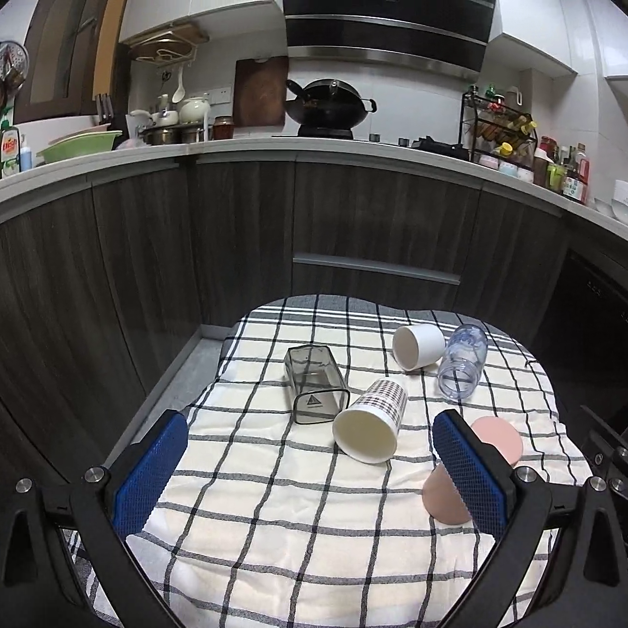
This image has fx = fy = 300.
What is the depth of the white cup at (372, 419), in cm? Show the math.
Actual size: about 6.2 cm
Endpoints: (340, 412), (399, 425)
Size in the image = sqrt((399 - 340)^2 + (425 - 412)^2) = 60 px
Depth = focal length * actual size / size in the image = 300 * 6.2 / 60 = 31.0 cm
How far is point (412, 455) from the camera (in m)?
0.314
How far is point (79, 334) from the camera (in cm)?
52.7
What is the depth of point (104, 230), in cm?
55.6
